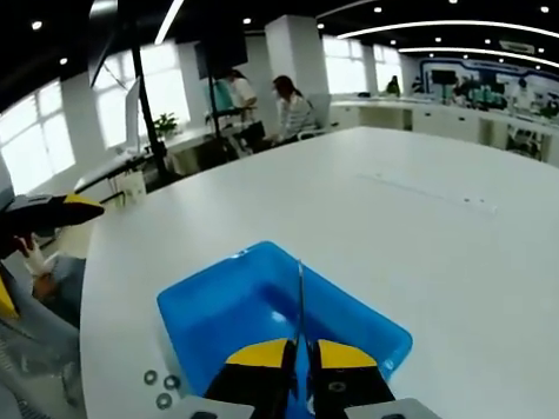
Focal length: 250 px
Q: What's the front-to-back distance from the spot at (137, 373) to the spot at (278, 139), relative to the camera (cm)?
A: 195.4
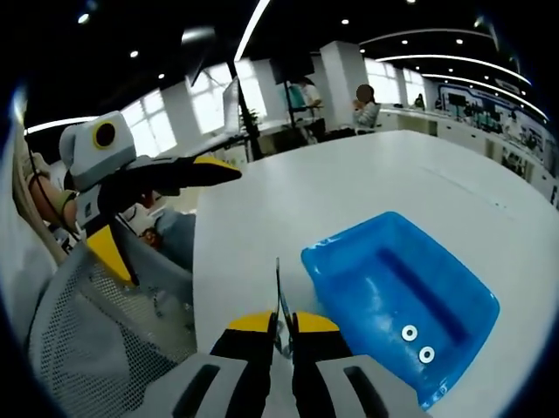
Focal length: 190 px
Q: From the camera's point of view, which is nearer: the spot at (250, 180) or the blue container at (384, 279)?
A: blue container at (384, 279)
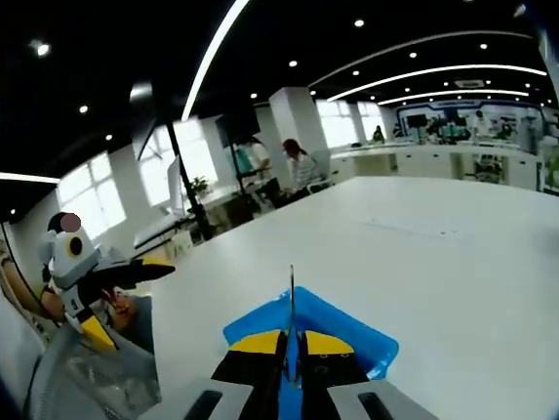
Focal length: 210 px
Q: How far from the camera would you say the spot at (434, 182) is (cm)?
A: 71.5
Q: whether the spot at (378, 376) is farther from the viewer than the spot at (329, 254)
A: no
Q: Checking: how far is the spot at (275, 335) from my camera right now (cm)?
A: 8.6
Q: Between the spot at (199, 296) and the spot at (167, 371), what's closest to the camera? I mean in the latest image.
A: spot at (167, 371)
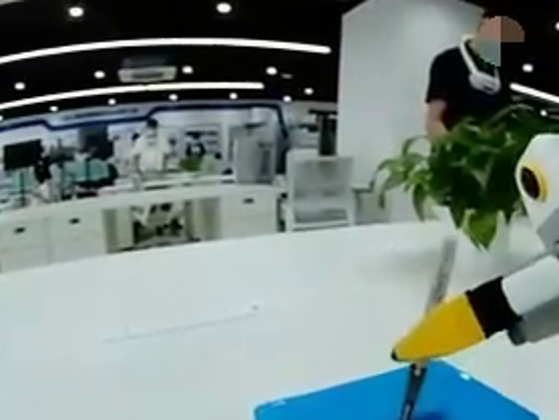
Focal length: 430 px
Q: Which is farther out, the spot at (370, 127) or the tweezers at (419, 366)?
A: spot at (370, 127)
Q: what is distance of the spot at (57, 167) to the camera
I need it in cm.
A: 485.9
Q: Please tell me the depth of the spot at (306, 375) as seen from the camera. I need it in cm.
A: 42.0
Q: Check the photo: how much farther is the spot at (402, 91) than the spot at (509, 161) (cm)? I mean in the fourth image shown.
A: 236.3
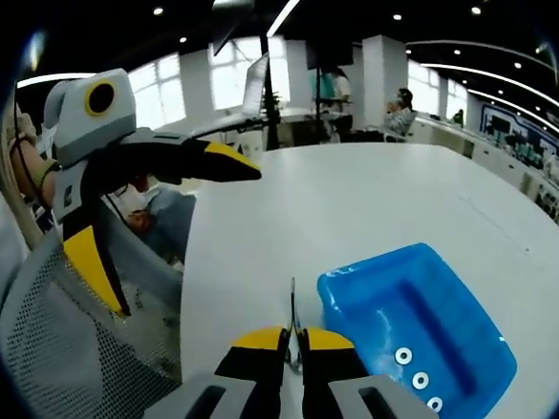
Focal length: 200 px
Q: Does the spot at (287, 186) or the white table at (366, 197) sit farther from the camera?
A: spot at (287, 186)
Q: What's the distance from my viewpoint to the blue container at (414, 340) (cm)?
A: 12.2
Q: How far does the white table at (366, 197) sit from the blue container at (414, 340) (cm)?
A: 27.1
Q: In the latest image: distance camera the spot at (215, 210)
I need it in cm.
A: 35.7
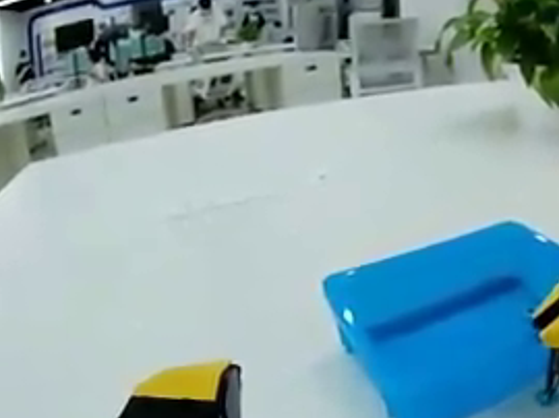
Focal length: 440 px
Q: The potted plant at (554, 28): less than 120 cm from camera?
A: yes
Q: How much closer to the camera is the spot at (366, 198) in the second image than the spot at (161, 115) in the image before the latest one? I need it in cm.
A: 284.1
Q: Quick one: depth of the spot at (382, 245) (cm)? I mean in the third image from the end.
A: 103.0
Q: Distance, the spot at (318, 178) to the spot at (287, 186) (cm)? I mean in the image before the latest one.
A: 7.9
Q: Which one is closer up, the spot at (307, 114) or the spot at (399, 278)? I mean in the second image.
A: spot at (399, 278)
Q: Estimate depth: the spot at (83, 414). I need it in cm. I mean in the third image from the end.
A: 35.5
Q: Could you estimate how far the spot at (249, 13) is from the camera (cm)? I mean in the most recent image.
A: 493.7
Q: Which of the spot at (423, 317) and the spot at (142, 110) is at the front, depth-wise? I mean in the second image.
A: spot at (423, 317)
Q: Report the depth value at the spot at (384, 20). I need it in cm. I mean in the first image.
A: 340.2
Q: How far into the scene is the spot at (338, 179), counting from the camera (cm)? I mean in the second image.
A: 39.5
